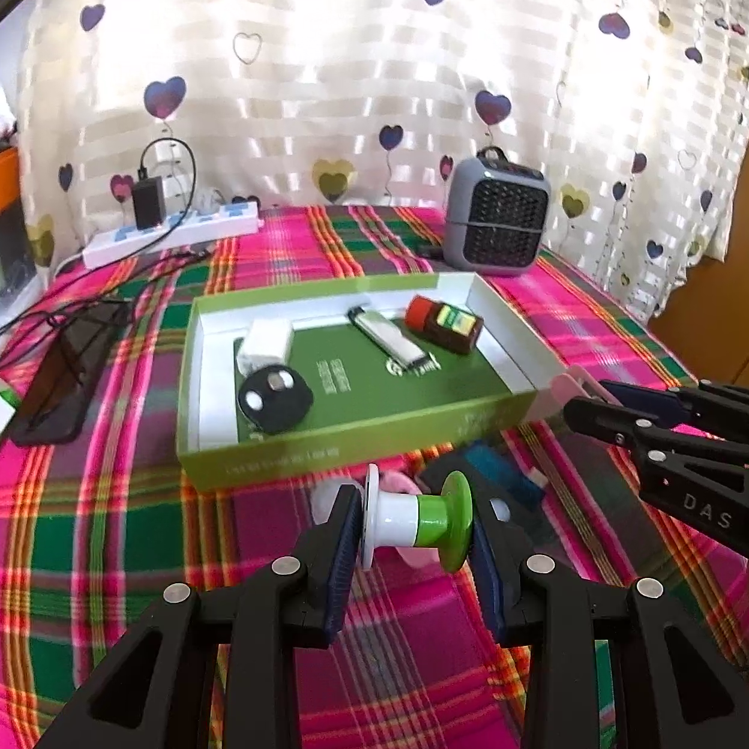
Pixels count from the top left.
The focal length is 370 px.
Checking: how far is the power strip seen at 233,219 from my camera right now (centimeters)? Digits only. 39
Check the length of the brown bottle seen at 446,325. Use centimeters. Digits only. 6
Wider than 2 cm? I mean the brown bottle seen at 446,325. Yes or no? yes
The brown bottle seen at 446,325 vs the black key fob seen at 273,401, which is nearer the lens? black key fob
